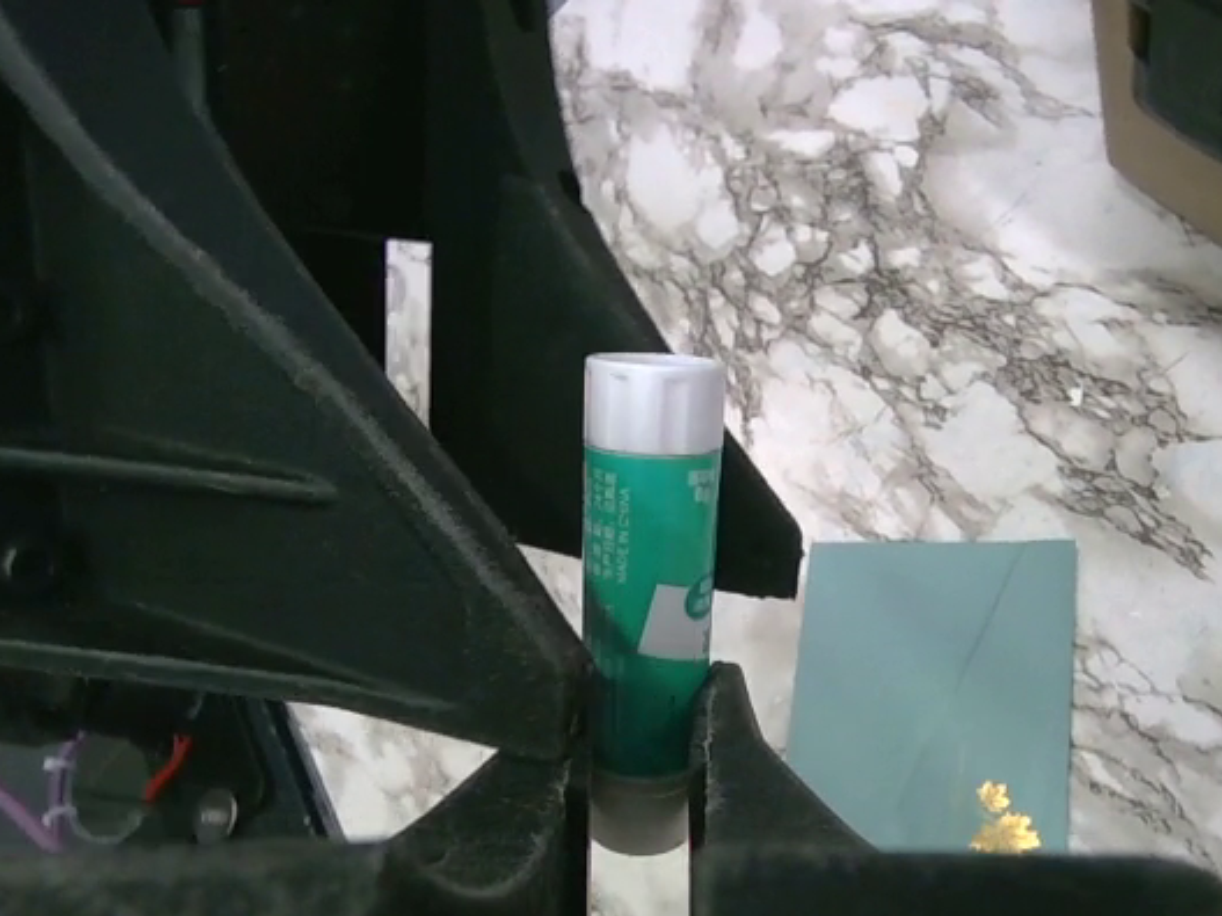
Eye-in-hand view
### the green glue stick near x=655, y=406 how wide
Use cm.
1.8 centimetres

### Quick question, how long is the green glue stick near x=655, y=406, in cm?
7.0 centimetres

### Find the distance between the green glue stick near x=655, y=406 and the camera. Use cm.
11.7 centimetres

